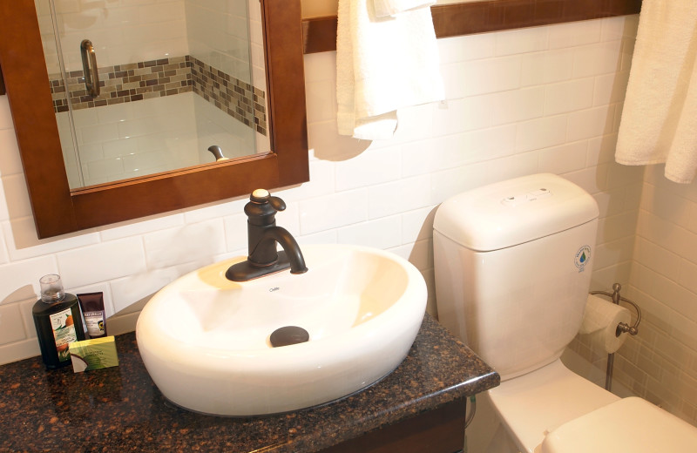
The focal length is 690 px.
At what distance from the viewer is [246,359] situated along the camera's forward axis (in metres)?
1.10

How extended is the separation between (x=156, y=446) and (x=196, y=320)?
288 millimetres

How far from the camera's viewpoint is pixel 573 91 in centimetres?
185

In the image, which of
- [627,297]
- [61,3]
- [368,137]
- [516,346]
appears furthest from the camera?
[627,297]

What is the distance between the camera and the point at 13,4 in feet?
3.75

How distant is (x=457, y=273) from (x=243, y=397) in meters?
0.71

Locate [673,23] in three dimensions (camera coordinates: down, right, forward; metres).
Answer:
(-0.50, 0.80, 1.69)

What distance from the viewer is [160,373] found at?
1.16 m

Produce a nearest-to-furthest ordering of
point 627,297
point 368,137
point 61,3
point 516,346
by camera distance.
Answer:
point 61,3 → point 368,137 → point 516,346 → point 627,297

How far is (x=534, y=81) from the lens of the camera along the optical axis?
1.78 m

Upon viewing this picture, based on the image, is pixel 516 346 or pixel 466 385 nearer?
pixel 466 385

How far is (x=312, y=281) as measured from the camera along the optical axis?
57.7 inches

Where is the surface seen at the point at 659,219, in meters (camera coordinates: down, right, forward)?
(-0.02, 0.92, 2.04)

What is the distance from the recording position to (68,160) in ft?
4.23

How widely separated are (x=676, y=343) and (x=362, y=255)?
1145 mm

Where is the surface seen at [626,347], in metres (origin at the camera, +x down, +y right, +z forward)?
(0.39, 0.90, 2.22)

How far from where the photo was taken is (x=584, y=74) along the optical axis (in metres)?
1.85

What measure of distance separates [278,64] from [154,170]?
33 cm

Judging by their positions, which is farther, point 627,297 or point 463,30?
point 627,297

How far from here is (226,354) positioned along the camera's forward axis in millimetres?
1107

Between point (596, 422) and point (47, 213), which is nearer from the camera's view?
point (47, 213)

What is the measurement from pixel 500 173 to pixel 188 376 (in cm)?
105

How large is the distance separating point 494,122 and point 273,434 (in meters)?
1.00
